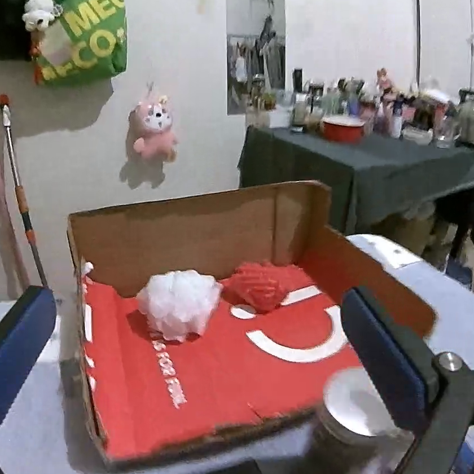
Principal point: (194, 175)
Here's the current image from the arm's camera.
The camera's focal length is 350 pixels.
- Output the position of the white tissue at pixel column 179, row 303 relative to the camera: x, y, z in centimeters, axes x right, y down, z forward.
= (-2.0, 12.8, 37.3)
